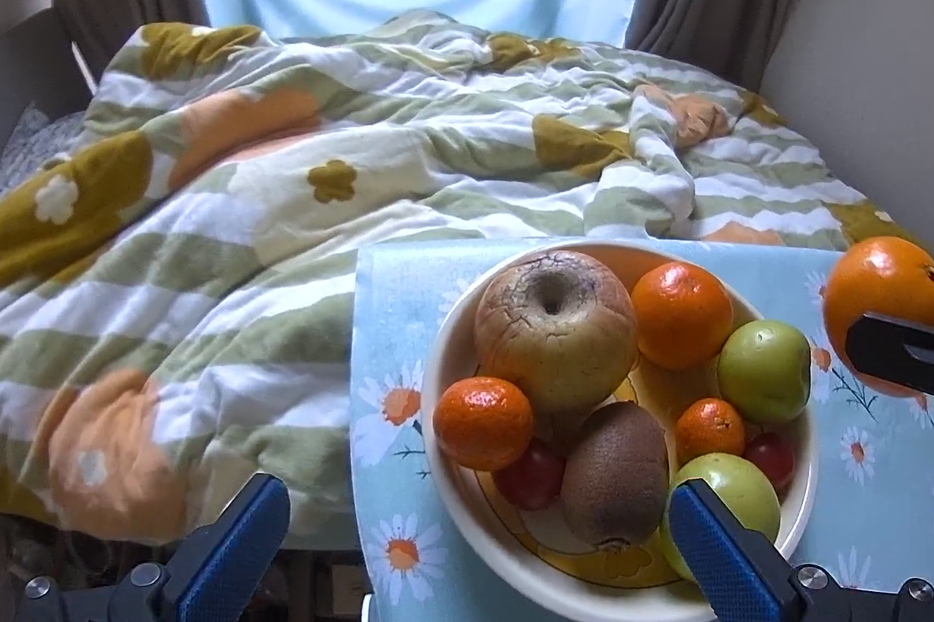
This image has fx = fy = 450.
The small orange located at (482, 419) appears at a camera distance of 0.159 m.
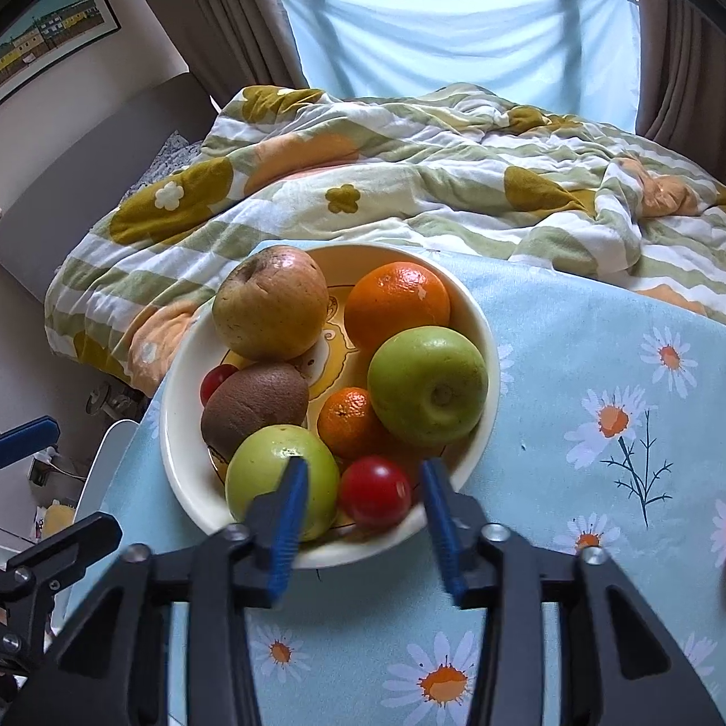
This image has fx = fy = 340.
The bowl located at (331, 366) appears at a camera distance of 0.211 m.
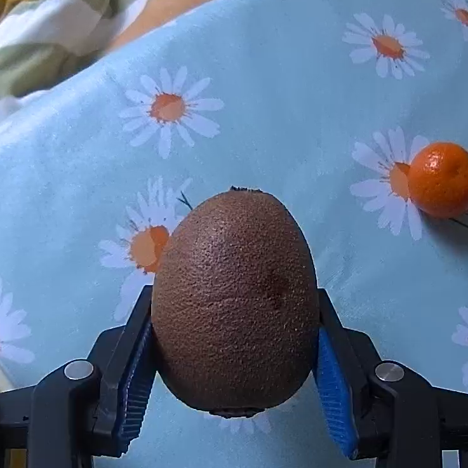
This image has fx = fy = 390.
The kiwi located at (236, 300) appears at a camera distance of 0.092 m.
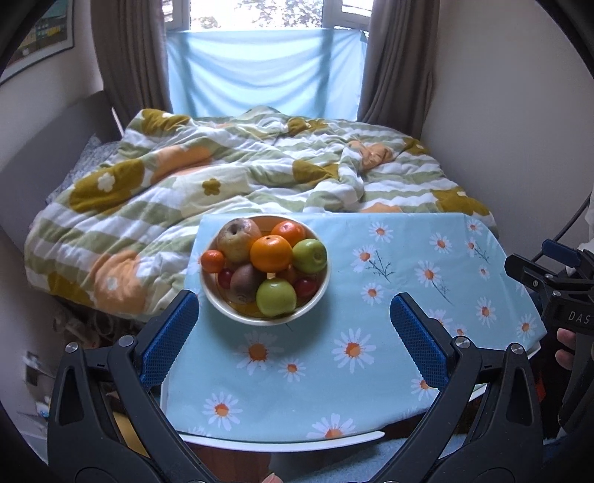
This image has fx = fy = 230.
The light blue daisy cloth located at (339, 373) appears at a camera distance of 0.259 m.
